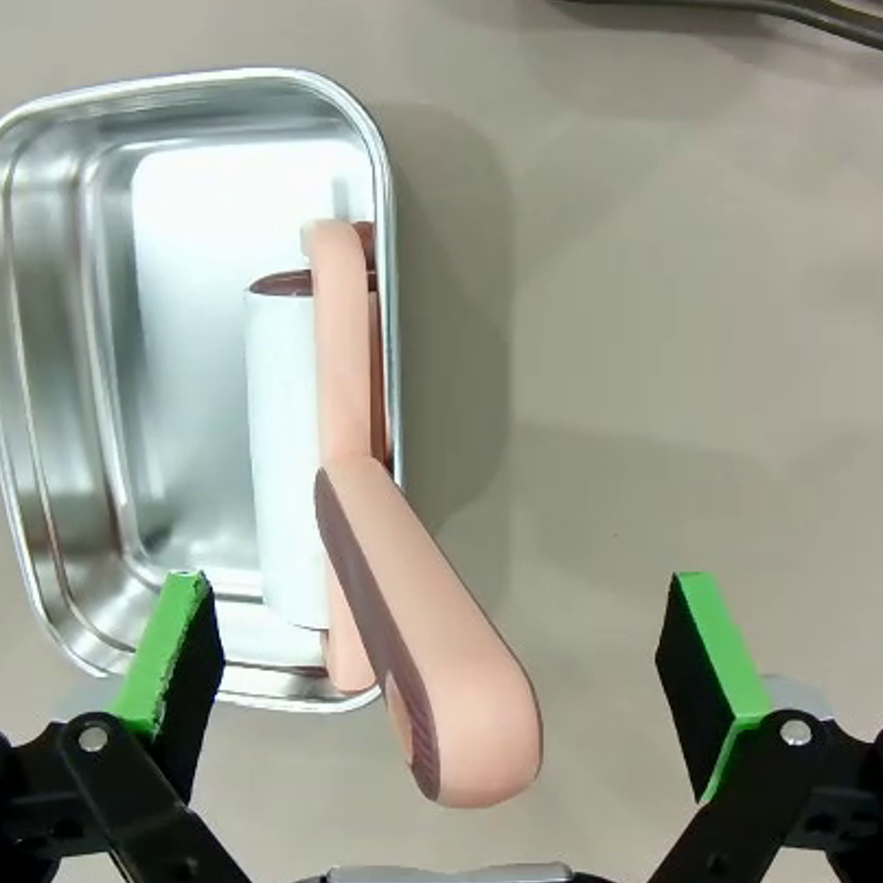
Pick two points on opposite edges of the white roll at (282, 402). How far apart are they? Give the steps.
Real span: about 10.3 cm
Opposite edges: (276, 274), (293, 624)
Span in pixels = sqrt((293 - 276)^2 + (624 - 274)^2) = 350 px
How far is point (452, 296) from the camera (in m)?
0.25
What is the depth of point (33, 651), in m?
0.31
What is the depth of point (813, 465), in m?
0.25
